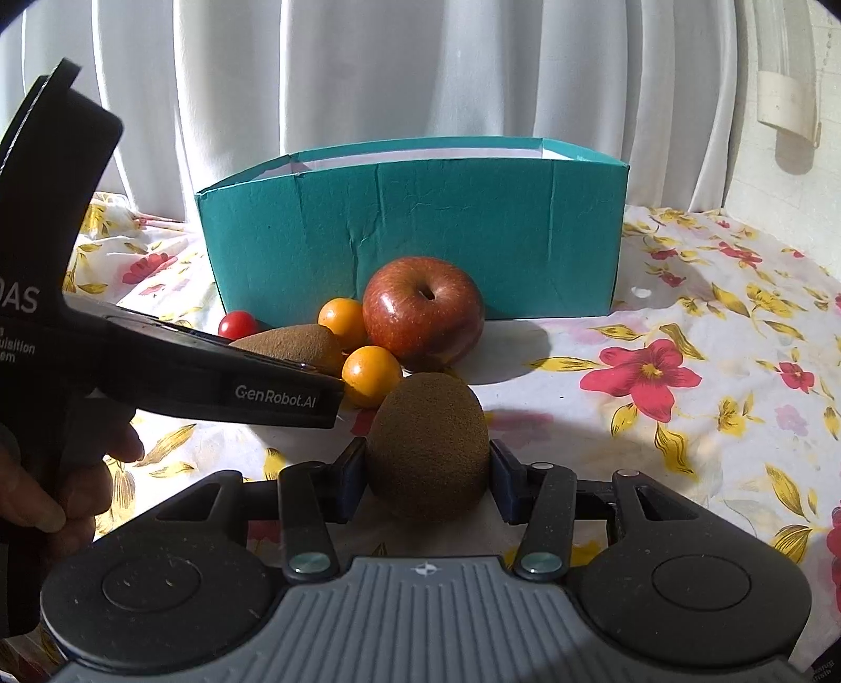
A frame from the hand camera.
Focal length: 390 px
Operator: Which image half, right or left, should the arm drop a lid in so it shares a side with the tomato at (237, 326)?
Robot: Left.
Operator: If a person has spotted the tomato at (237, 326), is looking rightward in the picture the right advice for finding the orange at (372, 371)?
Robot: Yes.
